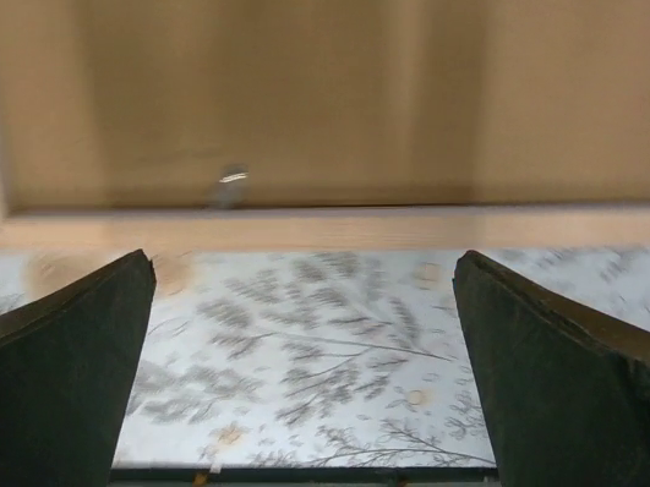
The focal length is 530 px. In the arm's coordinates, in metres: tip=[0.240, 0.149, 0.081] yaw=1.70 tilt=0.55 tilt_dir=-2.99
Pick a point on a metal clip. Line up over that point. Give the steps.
Metal clip: pixel (229, 187)
Going straight down, the gripper lands at: (306, 185)
Error right in the picture ≈ -0.032 m
Error up in the picture ≈ -0.001 m
Picture right, in the arm's axes = (cos(yaw), sin(yaw)) = (cos(1.70), sin(1.70)) = (-0.129, 0.992)
Picture up, in the arm's axes = (-sin(yaw), cos(yaw)) = (-0.992, -0.129)
Move = error right × picture right + error up × picture up = -0.032 × (-0.129, 0.992) + (-0.001) × (-0.992, -0.129) = (0.005, -0.032) m
Goal = tip + move = (0.240, 0.149) + (0.005, -0.032) = (0.245, 0.117) m
Distance to move = √(0.005² + (-0.032)²) = 0.032 m
Lined up before moving (within 0.02 m)? 0.032 ≥ 0.02, so no
